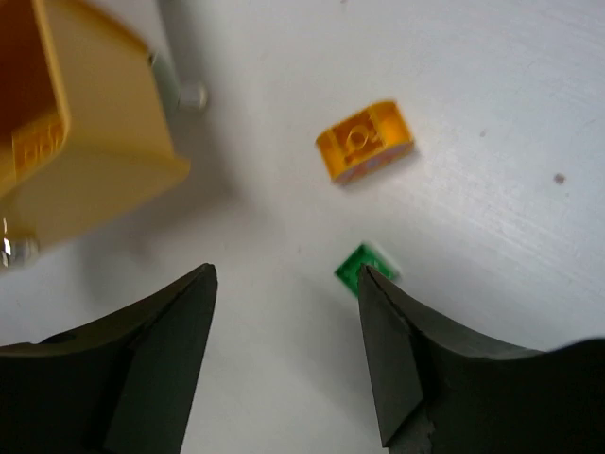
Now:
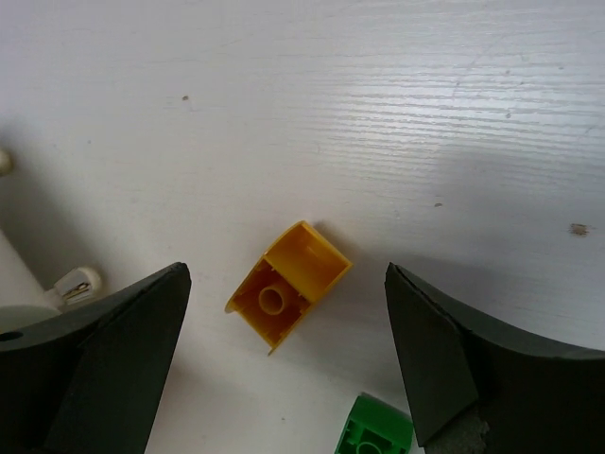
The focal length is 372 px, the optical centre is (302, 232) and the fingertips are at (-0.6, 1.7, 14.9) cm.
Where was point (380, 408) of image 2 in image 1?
[377, 258]
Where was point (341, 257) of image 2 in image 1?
[409, 135]
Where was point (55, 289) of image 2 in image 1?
[179, 91]
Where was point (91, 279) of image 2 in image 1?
[201, 99]
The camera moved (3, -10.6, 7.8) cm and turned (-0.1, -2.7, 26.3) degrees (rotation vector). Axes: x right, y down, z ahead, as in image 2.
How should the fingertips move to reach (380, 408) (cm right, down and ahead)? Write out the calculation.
Same point in image 1: (377, 258)
Lens distortion: small
Without the rotation = (377, 258) rotated by (0.1, 2.7, -26.3) degrees = (398, 217)
Shift in y = 217 - 408 = -191 px
Pixels from centre = 217 - 232 = -15 px
Depth = (focal length * move down - pixels from centre * move ahead) / shift = (372 * (-10.6) - (-15) * 7.8) / (-191) = (-3943.2 - (-117)) / (-191) = -3826.2 / (-191) = 20.0 cm
Right of the camera = (x - centre x) * depth / focal length = (380 - 302) * 20.0 / 372 = 4.2 cm
Down from the camera = (y - centre y) * depth / focal length = (408 - 232) * 20.0 / 372 = 9.5 cm
Offset = (right, down, depth) - fingertips = (4.2, 9.5, 20.0) - (-0.6, 1.7, 14.9) = (4.8, 7.8, 5.1) cm
If I closed now, would that point be between the fingertips? no
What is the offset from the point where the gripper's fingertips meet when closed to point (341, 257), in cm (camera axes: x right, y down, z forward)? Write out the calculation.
Same point in image 1: (409, 135)
Lens distortion: small
Without the rotation = (409, 135) rotated by (0.1, 2.7, -26.3) degrees = (372, 91)
Shift in y = 91 - 257 = -166 px
Pixels from centre = 91 - 232 = -141 px
Depth = (focal length * move down - pixels from centre * move ahead) / shift = (372 * (-10.6) - (-141) * 7.8) / (-166) = (-3943.2 - (-1099.8)) / (-166) = -2843.4 / (-166) = 17.1 cm
Right of the camera = (x - centre x) * depth / focal length = (341 - 302) * 17.1 / 372 = 1.8 cm
Down from the camera = (y - centre y) * depth / focal length = (257 - 232) * 17.1 / 372 = 1.1 cm
Offset = (right, down, depth) - fingertips = (1.8, 1.1, 17.1) - (-0.6, 1.7, 14.9) = (2.4, -0.6, 2.2) cm
If I closed now, would that point be between the fingertips? no
